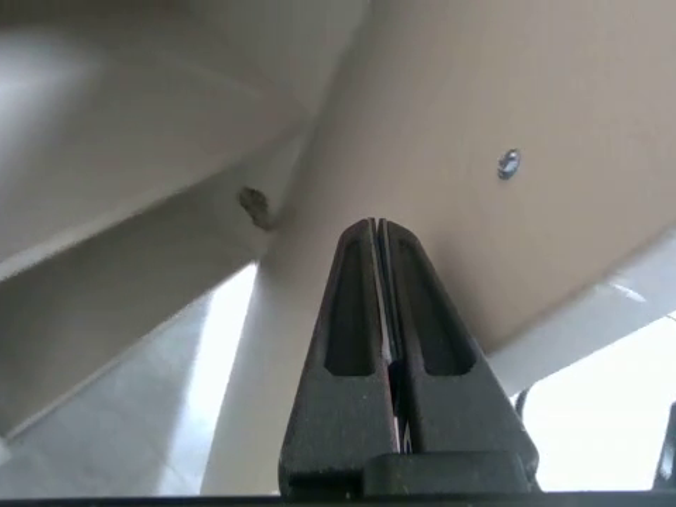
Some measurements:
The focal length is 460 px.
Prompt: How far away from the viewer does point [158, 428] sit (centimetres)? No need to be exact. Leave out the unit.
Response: 62

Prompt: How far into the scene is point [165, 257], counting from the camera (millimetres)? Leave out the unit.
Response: 636

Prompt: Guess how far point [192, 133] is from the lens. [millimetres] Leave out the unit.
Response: 403

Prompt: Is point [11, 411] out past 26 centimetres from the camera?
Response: Yes

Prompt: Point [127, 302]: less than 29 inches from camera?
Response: Yes

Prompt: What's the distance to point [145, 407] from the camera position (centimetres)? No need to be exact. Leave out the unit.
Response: 62

